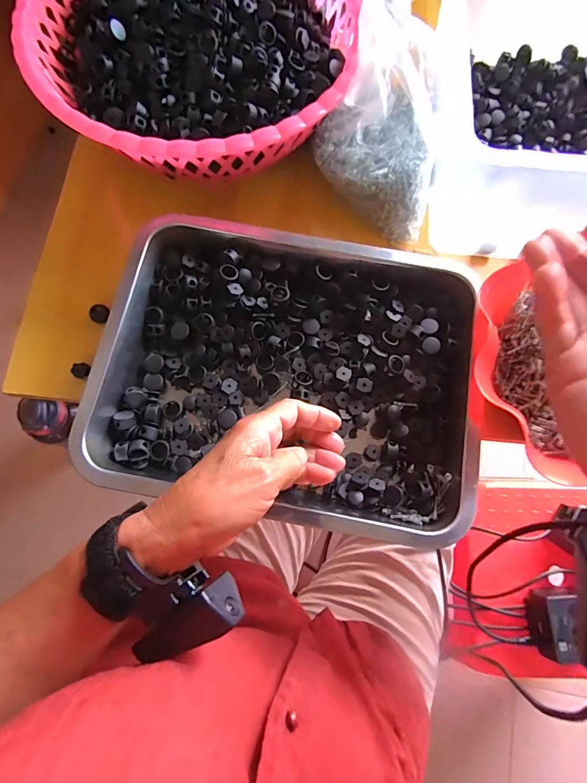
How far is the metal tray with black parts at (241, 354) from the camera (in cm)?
35.7
